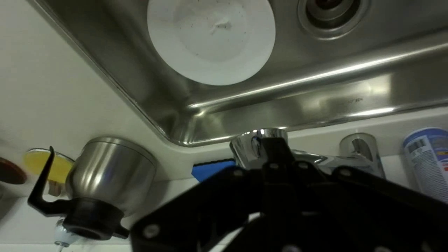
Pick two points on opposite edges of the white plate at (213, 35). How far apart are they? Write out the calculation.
True size ≈ 23.0 cm
Edge pixels: (152, 42), (274, 42)
Apparent size = 274 - 152 = 122 px
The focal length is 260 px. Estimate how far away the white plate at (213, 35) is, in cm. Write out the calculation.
Distance from the camera = focal length * true size / apparent size = 260 * 23.0 / 122 = 49.0 cm
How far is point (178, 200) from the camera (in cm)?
10.1
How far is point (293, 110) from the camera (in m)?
0.499
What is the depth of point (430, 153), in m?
0.381
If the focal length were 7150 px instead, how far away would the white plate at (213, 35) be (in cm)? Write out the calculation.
Distance from the camera = focal length * true size / apparent size = 7150 * 23.0 / 122 = 1348.0 cm
